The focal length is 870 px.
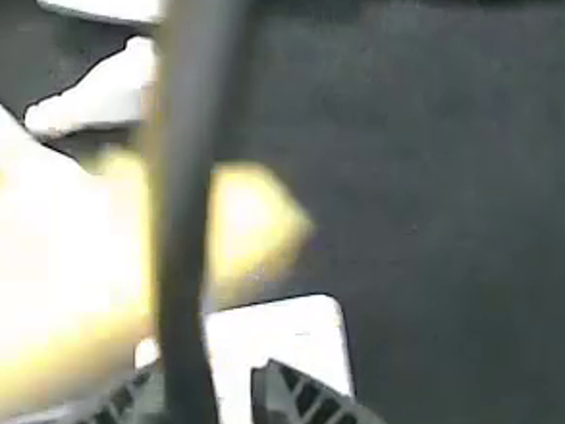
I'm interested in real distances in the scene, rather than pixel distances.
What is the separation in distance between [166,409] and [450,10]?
0.185 m

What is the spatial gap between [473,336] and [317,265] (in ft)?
0.147

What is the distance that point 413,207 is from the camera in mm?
237

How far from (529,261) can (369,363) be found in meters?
0.051

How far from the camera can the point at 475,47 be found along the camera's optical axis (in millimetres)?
253

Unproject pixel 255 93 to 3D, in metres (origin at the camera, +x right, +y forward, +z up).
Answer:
(-0.008, 0.251, 0.034)

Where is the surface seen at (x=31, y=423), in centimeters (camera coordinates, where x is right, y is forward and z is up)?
(-6.3, 21.9, -5.3)

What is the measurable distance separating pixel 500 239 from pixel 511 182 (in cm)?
1.7

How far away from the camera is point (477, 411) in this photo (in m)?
0.218

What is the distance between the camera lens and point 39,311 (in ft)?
0.220

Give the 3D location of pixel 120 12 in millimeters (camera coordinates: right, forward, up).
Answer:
(-44, 244, 54)

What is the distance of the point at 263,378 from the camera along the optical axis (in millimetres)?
127

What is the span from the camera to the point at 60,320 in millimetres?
67

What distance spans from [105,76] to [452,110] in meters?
0.095

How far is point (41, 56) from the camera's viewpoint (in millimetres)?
259

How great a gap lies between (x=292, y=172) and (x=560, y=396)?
92mm

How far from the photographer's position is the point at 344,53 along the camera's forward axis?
0.254m

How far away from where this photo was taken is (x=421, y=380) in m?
0.221
